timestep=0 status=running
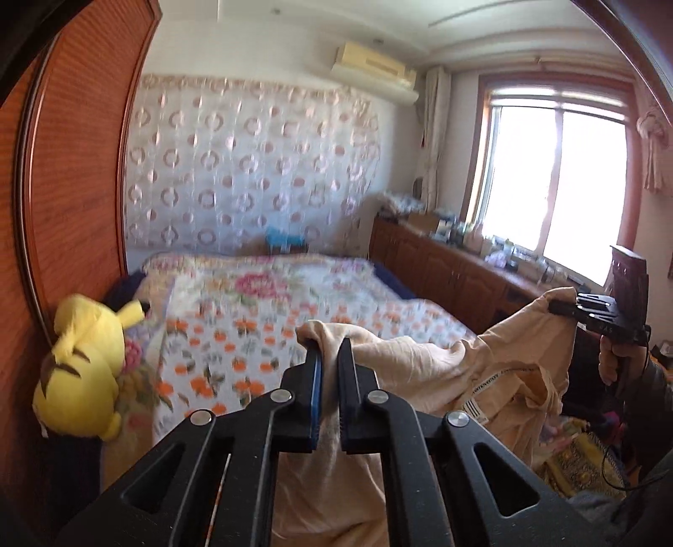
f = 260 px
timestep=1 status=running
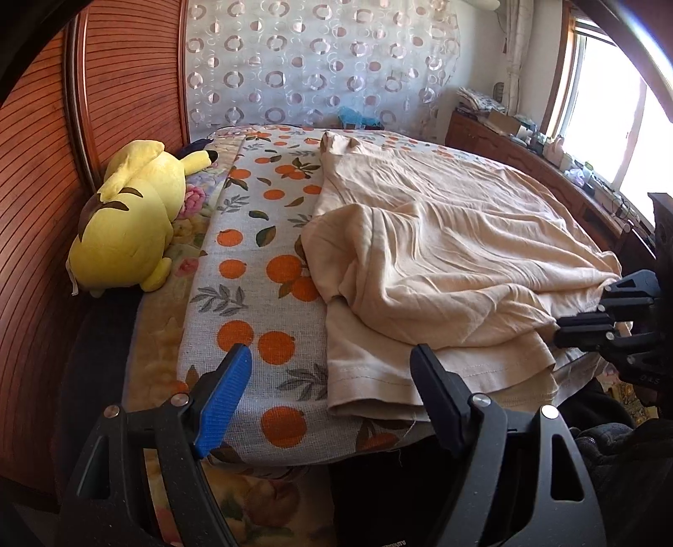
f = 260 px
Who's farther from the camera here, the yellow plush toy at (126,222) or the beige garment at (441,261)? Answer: yellow plush toy
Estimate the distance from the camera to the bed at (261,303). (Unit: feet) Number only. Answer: 0.5
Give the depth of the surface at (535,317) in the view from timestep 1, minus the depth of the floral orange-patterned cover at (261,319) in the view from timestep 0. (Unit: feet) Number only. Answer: -1.2
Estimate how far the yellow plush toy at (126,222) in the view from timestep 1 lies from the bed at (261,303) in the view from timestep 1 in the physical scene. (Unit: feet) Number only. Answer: 1.2
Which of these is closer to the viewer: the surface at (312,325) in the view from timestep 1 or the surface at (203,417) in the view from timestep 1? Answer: surface at (203,417) in the view from timestep 1
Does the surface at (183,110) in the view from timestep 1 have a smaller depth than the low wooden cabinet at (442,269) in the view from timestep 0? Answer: Yes
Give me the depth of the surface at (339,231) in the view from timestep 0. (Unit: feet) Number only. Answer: 7.7
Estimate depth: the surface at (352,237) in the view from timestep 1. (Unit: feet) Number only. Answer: 0.5
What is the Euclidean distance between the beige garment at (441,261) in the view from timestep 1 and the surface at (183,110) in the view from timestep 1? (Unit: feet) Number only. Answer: 4.1
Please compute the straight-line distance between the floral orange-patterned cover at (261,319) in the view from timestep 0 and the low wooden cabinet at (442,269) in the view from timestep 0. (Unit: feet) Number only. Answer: 5.2
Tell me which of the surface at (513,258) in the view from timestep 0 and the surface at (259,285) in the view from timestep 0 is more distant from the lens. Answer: surface at (513,258) in the view from timestep 0
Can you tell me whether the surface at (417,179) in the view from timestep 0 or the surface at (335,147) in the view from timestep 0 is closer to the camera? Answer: surface at (335,147) in the view from timestep 0
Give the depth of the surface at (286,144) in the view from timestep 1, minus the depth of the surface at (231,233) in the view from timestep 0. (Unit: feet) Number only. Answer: -5.5
